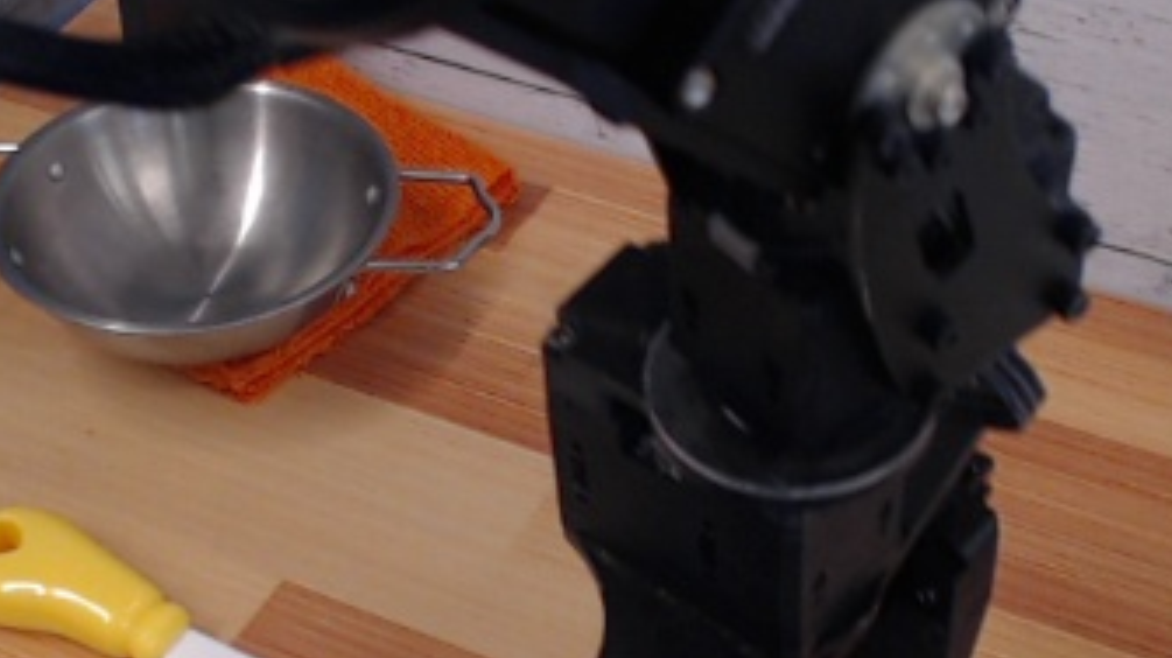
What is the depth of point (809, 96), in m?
0.218
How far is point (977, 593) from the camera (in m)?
0.354
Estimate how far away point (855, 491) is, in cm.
27.8
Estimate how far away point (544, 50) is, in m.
0.200
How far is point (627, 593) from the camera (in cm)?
32.3
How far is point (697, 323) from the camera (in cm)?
27.9
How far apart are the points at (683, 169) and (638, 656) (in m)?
0.082
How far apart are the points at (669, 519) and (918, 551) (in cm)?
5.8
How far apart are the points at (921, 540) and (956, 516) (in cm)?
0.7
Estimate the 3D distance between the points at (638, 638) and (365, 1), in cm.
16.2
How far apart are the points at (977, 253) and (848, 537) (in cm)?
5.9
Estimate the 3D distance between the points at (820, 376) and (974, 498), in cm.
9.2
